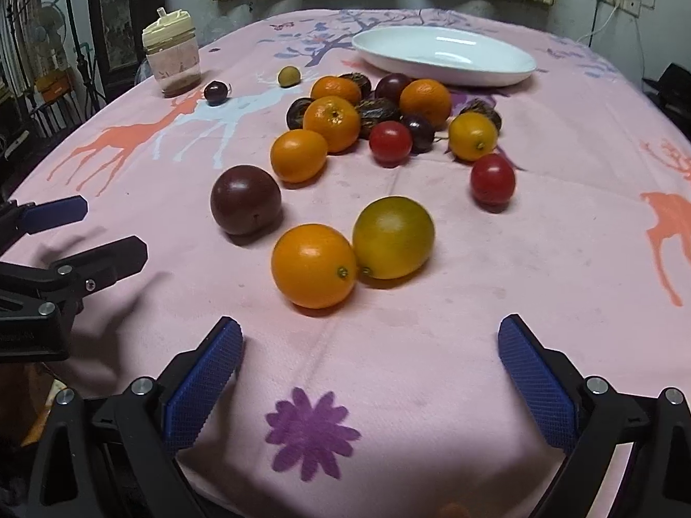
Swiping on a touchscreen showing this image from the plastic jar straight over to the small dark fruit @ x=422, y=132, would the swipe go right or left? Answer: right
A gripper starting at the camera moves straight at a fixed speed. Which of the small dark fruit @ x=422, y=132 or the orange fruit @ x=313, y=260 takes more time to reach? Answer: the small dark fruit
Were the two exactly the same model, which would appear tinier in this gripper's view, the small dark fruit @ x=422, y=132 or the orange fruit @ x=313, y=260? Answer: the small dark fruit
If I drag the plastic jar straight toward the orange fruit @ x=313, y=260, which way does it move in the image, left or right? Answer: right
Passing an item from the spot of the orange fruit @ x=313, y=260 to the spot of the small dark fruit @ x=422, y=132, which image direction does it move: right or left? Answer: right
